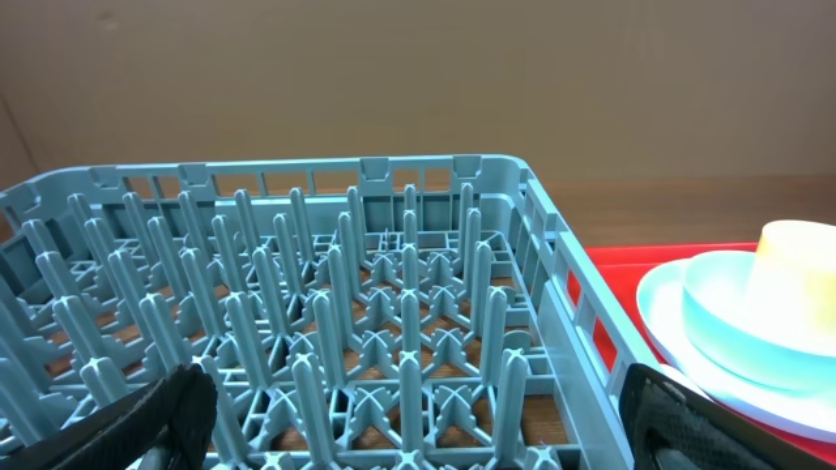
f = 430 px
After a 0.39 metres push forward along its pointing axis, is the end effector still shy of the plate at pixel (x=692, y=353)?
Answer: Nope
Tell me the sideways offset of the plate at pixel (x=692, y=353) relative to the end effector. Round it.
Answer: 0.20 metres to the right
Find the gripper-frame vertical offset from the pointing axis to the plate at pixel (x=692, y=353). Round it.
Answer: 0.14 metres down
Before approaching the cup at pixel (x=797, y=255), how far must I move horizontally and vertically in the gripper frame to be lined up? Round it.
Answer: 0.24 metres to the right, 0.06 metres down
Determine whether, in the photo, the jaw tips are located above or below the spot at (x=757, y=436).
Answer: Above
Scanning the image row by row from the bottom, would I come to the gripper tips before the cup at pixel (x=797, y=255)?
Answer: Yep
